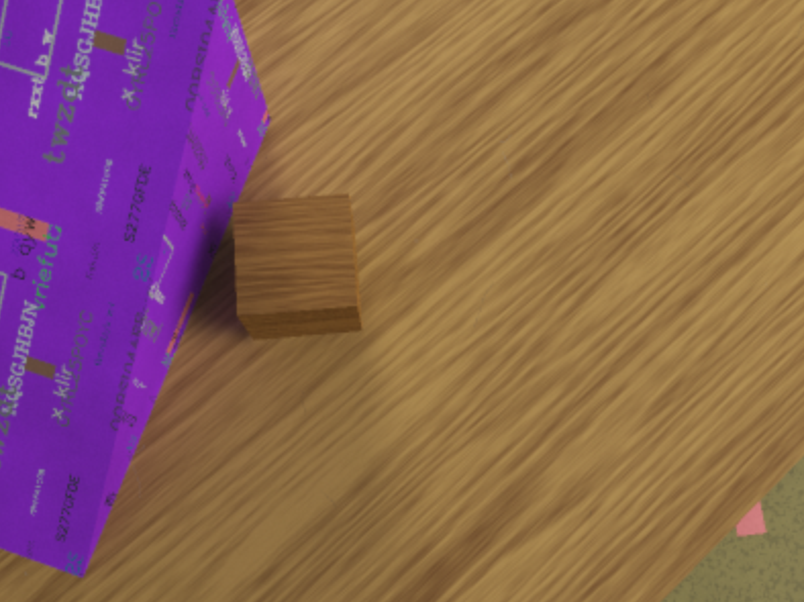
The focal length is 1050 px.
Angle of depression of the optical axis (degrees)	76
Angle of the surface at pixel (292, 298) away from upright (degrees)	89
